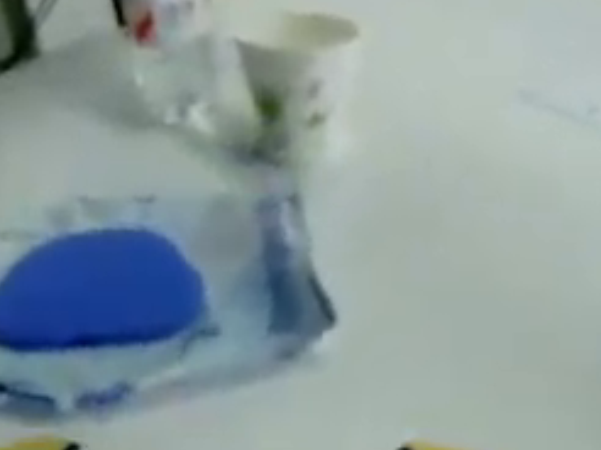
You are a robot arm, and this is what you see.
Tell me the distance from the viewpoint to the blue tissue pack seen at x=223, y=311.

It's roughly 23.2 cm from the lens.

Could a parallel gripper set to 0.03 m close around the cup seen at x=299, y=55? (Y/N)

N

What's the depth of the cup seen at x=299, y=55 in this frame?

The cup seen at x=299, y=55 sits about 26.2 cm away.

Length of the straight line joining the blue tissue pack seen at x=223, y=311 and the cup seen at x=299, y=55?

It comes to 13.8 cm.

